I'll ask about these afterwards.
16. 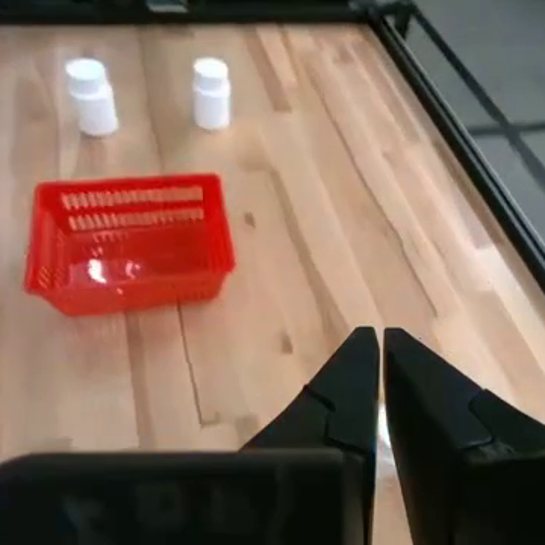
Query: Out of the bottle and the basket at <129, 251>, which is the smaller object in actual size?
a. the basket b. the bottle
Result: b
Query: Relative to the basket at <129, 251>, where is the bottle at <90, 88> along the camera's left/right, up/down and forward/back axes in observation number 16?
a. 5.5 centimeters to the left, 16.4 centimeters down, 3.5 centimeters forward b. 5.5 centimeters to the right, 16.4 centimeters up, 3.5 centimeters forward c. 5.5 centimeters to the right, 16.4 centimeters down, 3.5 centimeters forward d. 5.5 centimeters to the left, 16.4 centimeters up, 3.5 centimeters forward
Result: d
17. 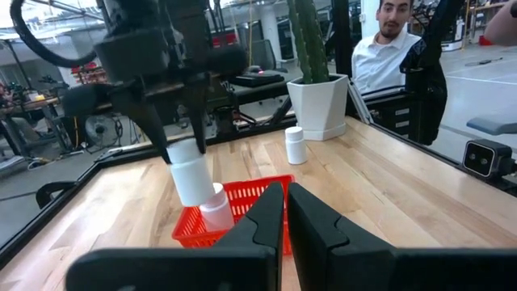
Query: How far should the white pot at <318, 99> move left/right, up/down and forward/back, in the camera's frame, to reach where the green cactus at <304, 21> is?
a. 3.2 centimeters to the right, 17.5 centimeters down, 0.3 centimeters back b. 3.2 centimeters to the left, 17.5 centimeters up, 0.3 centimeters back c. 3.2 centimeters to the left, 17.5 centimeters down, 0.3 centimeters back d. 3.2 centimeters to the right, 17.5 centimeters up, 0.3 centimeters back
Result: b
